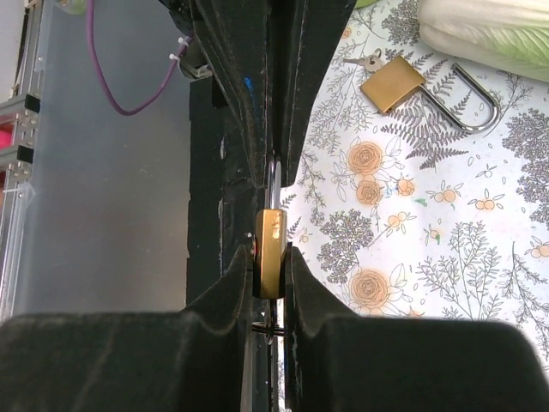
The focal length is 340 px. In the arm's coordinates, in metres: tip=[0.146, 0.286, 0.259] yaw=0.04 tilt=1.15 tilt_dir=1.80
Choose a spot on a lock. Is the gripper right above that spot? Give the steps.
Lock: pixel (397, 81)
Going straight down, the gripper lands at: (359, 276)
Offset right in the picture ≈ 0.056 m
Offset up in the picture ≈ 0.211 m
Picture right, in the arm's axes = (cos(yaw), sin(yaw)) = (cos(0.04), sin(0.04)) = (0.999, 0.040)
Picture up, in the arm's axes = (-sin(yaw), cos(yaw)) = (-0.040, 0.999)
Move = offset right × picture right + offset up × picture up = 0.056 × (0.999, 0.040) + 0.211 × (-0.040, 0.999) = (0.048, 0.213) m
Goal = tip + move = (0.146, 0.286) + (0.048, 0.213) = (0.194, 0.499) m
Length of the move = √(0.048² + 0.213²) = 0.218 m
Lined up (within 0.02 m)? 0.218 ≥ 0.02, so no
